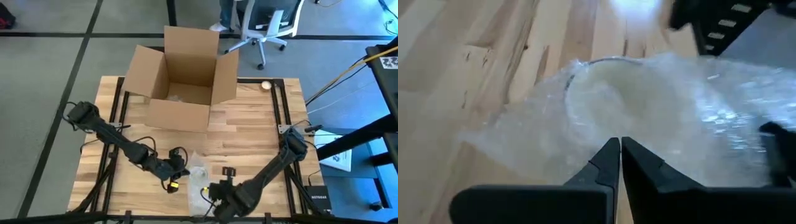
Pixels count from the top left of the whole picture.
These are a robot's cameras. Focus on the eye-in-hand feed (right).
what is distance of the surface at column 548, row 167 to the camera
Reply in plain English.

22.1 cm or so.

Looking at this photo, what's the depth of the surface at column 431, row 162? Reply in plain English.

Estimated at 20.4 cm.

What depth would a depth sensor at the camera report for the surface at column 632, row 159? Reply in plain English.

Approximately 8.2 cm.

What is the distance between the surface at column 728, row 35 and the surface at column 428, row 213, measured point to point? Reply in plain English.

Best guess: 73.6 cm.

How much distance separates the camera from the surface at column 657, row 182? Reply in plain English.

It's about 6.0 cm away.

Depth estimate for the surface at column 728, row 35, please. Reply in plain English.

The depth is 57.9 cm.

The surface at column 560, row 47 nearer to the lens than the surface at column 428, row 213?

No.

